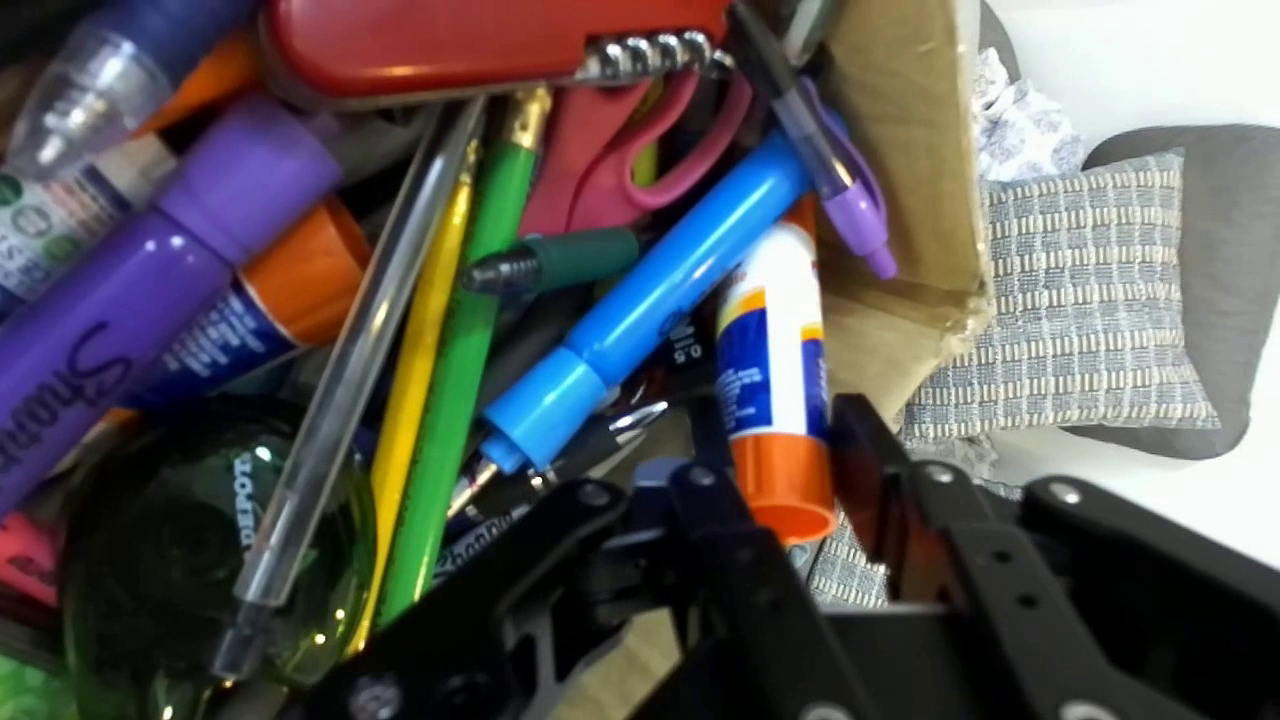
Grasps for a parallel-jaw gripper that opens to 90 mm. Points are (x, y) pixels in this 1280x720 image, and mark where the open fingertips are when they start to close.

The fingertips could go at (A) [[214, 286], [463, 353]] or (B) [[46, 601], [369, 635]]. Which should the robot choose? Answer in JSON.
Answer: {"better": "B", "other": "misses"}

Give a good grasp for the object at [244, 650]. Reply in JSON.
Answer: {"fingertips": [[99, 535], [383, 577]]}

